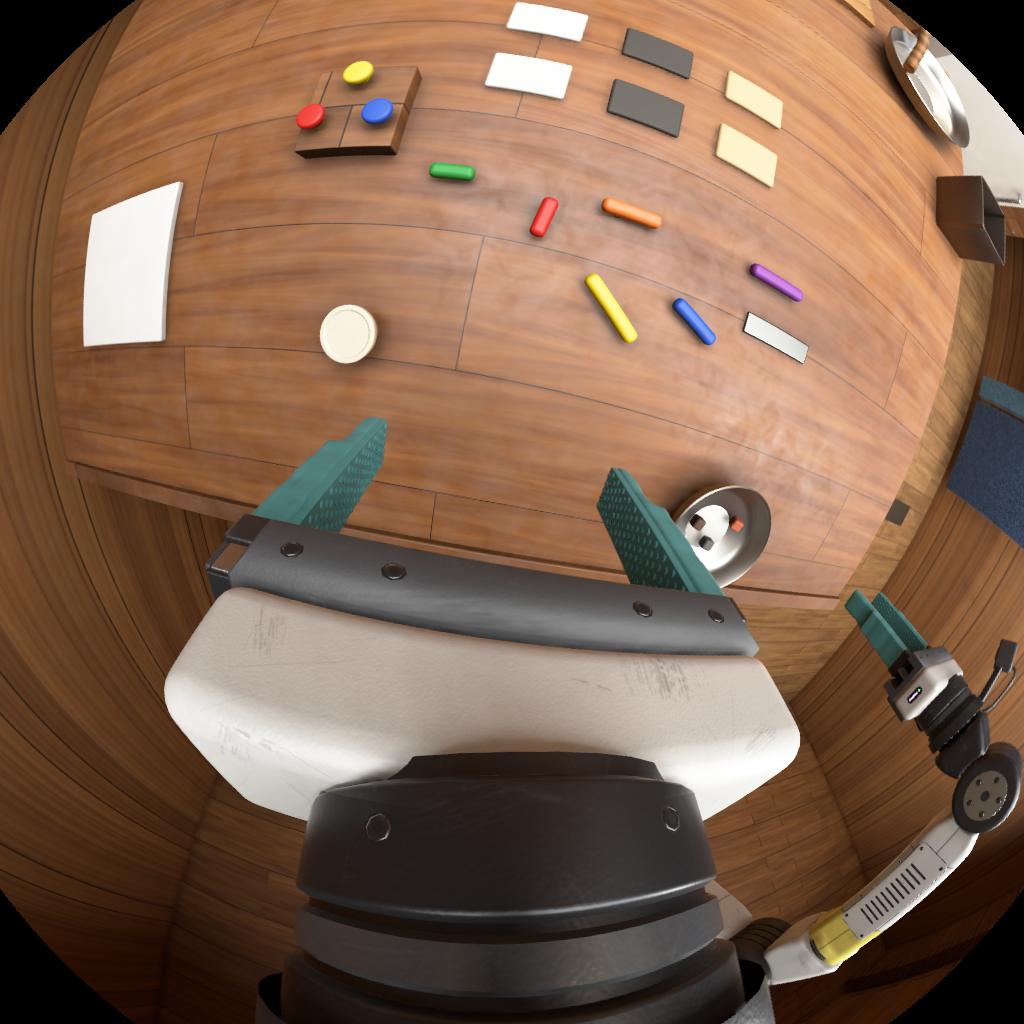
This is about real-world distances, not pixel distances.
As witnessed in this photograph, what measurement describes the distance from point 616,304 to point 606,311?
14mm

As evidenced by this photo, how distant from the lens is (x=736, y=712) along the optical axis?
53 millimetres

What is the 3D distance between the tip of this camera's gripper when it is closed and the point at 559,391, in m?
0.280

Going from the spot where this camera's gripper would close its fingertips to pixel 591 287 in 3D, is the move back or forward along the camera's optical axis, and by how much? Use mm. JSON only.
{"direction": "forward", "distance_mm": 172}

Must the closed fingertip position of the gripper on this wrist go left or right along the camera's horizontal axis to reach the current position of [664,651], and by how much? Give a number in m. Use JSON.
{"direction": "right", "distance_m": 0.037}

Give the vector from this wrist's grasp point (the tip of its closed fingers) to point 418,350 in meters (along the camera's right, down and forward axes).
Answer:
(-0.099, -0.161, 0.217)

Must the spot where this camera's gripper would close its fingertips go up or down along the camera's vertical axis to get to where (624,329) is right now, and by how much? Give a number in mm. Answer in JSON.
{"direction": "up", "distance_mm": 178}

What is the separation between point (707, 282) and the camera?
0.359 meters

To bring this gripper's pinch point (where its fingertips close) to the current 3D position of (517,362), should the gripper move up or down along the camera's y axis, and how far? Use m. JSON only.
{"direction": "up", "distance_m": 0.147}

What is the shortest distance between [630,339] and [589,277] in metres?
0.083

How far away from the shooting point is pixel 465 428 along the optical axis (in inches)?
17.73

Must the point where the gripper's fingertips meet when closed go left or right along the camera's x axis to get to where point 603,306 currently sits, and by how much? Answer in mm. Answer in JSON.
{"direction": "right", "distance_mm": 107}

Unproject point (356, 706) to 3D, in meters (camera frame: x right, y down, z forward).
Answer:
(-0.020, 0.025, 0.042)

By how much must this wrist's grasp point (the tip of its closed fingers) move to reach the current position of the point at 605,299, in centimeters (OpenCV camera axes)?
(10.8, -20.6, 17.7)

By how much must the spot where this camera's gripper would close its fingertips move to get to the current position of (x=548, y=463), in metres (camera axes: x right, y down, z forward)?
(0.053, -0.038, 0.291)

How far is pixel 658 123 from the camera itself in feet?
0.826

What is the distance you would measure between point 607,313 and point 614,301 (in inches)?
0.63

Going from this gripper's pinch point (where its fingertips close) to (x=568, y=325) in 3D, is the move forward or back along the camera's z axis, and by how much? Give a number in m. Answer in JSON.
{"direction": "forward", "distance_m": 0.208}

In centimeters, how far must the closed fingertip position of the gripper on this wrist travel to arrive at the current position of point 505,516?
32.9

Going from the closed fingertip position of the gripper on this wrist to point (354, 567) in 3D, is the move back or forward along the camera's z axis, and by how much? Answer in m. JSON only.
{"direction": "back", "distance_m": 0.119}
